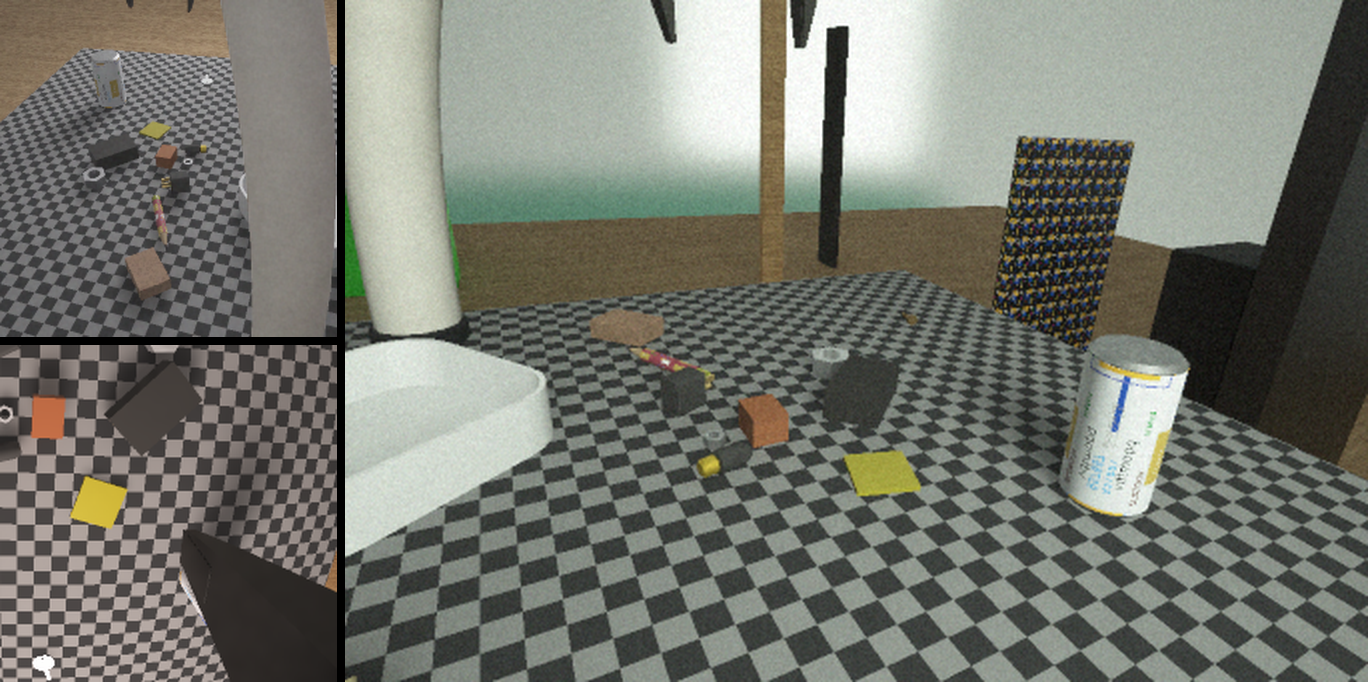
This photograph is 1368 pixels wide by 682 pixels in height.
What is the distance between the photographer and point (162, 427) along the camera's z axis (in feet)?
1.356

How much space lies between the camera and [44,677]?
1.759ft

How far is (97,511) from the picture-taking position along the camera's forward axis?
1.488ft

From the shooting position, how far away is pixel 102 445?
43.0 centimetres

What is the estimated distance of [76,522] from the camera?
1.495 feet

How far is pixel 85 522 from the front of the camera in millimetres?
459

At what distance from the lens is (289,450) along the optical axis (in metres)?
0.515

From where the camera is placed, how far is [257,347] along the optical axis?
44.8cm
